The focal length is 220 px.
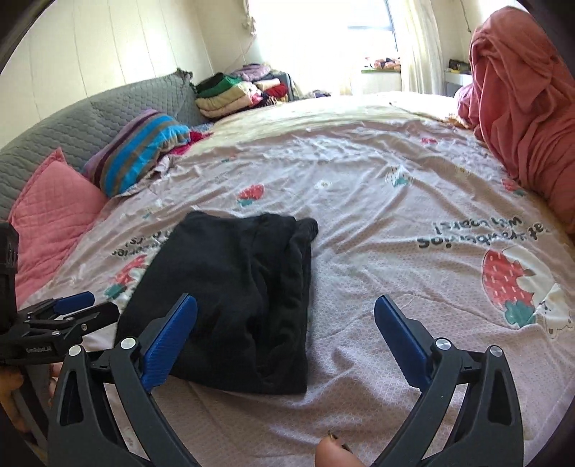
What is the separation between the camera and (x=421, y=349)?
6.3 centimetres

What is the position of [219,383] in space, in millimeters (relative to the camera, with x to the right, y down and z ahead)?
(-50, 110, 132)

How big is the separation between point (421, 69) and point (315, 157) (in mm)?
2622

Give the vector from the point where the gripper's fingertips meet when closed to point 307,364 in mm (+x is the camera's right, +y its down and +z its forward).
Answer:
(16, 67, 26)

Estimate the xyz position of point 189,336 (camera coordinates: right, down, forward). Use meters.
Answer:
(-0.078, 0.082, 0.155)

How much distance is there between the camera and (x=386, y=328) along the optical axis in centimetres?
9.3

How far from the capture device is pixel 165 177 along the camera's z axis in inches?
27.19

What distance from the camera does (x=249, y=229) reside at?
266mm

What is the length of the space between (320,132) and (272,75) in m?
2.015

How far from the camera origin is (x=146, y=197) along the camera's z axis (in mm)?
585

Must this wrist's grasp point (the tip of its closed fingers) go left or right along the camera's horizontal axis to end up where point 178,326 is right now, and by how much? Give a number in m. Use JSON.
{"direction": "left", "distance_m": 0.051}

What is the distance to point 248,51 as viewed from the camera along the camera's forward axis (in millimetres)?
1966

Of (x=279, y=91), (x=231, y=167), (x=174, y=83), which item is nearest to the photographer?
(x=231, y=167)

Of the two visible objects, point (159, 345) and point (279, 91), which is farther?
point (279, 91)

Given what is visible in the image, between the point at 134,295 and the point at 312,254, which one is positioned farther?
the point at 312,254

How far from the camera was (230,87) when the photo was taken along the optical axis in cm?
152.5

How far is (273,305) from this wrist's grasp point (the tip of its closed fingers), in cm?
5.5

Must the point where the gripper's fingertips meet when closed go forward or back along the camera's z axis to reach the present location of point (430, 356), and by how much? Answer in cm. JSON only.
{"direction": "back", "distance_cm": 7.1}

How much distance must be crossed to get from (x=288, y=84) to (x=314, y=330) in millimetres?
2589

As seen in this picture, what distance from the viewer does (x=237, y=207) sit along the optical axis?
1.365 ft

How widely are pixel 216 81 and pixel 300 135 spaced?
1.487m

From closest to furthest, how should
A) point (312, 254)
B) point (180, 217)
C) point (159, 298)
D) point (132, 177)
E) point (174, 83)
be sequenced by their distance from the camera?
point (159, 298)
point (312, 254)
point (180, 217)
point (132, 177)
point (174, 83)

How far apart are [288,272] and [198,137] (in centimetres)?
116.5

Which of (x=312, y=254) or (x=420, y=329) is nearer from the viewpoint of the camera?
(x=420, y=329)

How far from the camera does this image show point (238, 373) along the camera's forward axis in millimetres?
126

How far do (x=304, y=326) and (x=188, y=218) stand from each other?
0.256 m

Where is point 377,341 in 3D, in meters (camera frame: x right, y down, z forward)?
(0.082, 0.094, 0.169)
